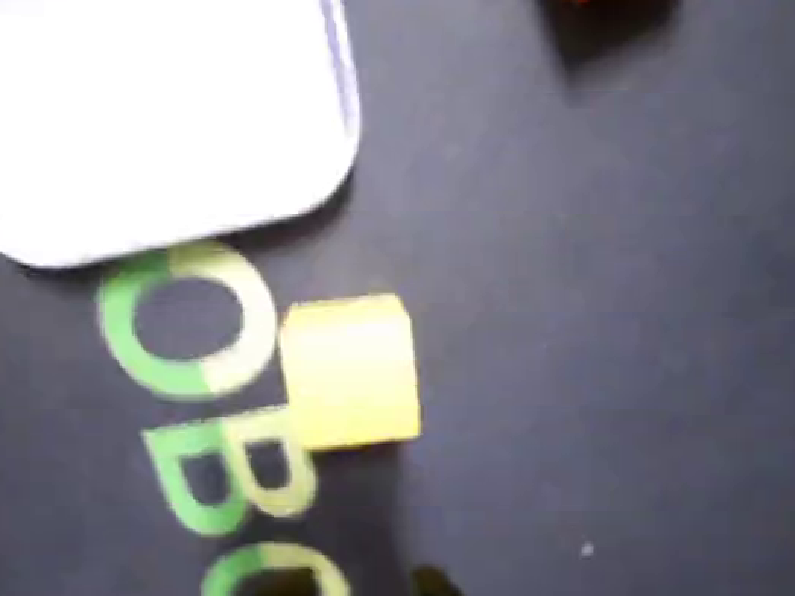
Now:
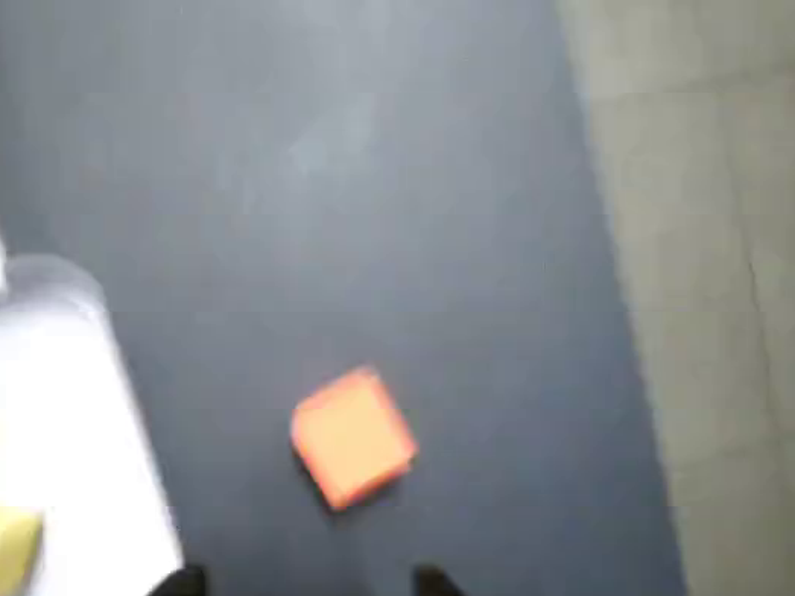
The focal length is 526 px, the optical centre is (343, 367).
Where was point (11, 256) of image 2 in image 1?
out of view
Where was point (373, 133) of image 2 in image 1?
out of view
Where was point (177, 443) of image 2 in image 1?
out of view
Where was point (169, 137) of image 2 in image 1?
out of view
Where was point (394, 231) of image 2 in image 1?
out of view
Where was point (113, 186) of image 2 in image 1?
out of view
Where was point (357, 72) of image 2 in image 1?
out of view
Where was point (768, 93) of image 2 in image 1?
out of view
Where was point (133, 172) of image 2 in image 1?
out of view
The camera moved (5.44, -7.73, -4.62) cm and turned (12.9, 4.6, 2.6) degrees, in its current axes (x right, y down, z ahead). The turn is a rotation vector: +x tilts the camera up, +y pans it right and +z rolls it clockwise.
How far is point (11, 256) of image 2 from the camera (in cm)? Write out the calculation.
Same point in image 1: out of view, so can't triangulate
Depth by eye ≈ 13.1 cm
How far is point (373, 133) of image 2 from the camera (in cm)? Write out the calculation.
Same point in image 1: out of view, so can't triangulate
Depth by eye ≈ 13.6 cm
